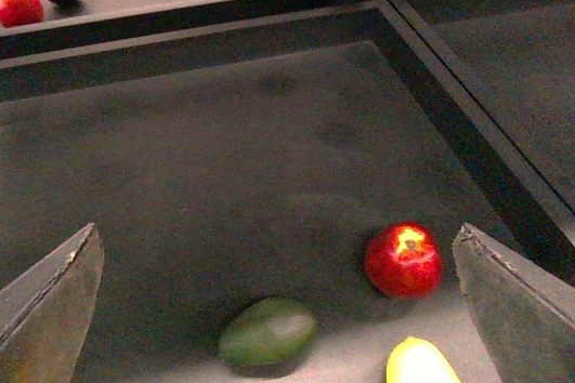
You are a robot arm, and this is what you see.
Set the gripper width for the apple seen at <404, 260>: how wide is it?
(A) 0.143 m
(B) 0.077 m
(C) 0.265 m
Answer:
B
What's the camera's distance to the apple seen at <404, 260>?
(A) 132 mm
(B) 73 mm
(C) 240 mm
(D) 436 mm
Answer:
D
